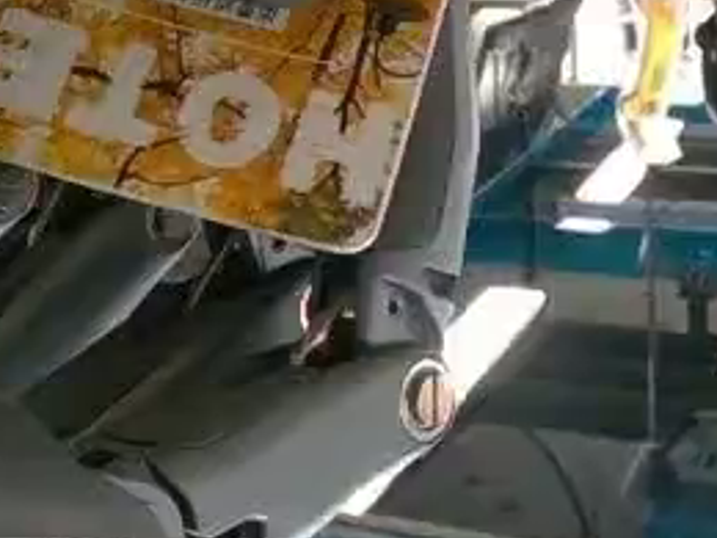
Taking 20cm as the threshold, is point <12, 92> beyond it from the camera? (yes/no) no
Has the yellow card seen at <153, 70> got more than 6cm of space between it and the camera? (yes/no) yes
Along the viewing direction, how far away is point <169, 51> in centimetres? A rough figure will do. 12
